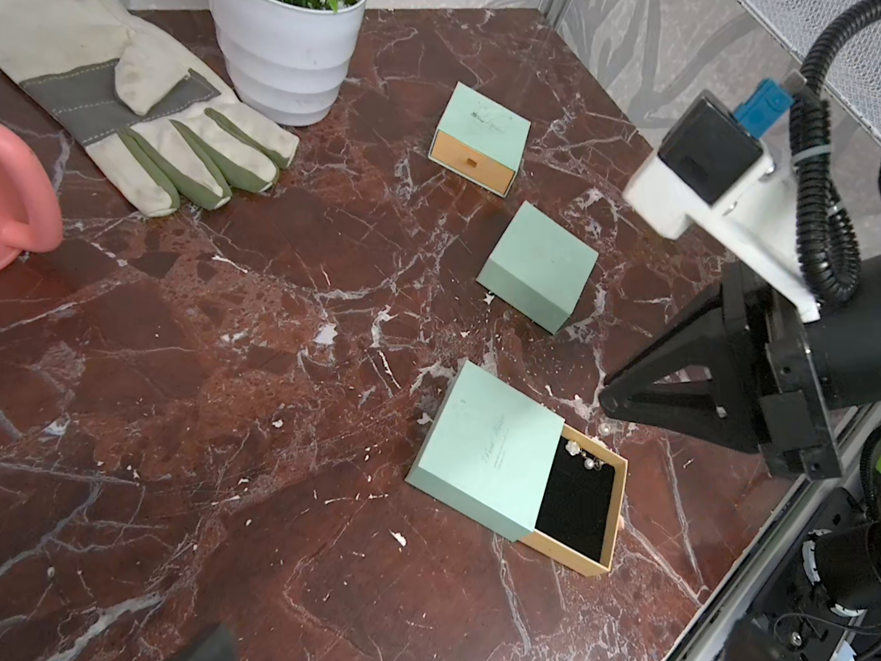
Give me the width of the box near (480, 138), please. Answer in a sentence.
The width across the box near (480, 138) works out to 9.1 centimetres.
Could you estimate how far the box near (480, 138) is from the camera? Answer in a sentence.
The box near (480, 138) sits 51.4 centimetres from the camera.
